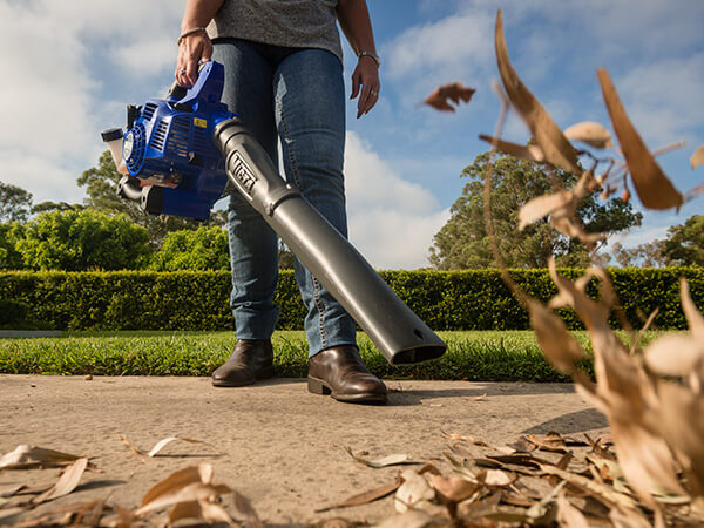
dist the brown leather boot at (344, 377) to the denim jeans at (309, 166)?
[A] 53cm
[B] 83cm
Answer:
A
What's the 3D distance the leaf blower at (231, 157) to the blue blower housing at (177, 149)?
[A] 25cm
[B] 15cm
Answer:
A
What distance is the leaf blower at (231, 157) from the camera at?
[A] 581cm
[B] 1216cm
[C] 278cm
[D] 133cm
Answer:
D
